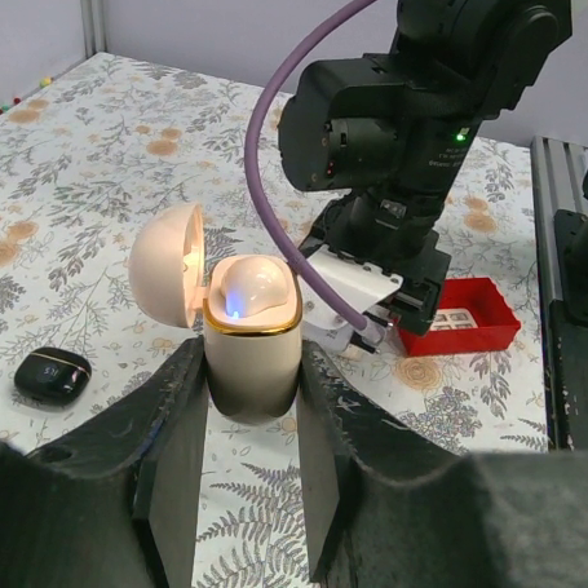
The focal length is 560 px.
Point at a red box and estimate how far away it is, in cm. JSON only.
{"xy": [471, 294], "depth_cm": 52.7}
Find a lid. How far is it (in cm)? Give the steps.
Pixel: (166, 252)
Edges: (166, 211), (166, 323)
Size in pixels = 323 - 211 = 112 px
Actual size ~ 2.6 cm
Depth = focal length * actual size / size in pixels = 560 * 2.6 / 112 = 13.0 cm
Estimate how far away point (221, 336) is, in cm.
11.8
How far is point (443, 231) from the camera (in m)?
0.64
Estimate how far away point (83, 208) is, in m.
0.61
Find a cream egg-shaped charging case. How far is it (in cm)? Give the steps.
Pixel: (246, 300)
Edges: (159, 215), (295, 392)
Size in pixels = sqrt((295 - 159)**2 + (392 - 215)**2) = 223 px
Actual size ~ 5.0 cm
Depth = focal length * actual size / size in pixels = 560 * 5.0 / 223 = 12.6 cm
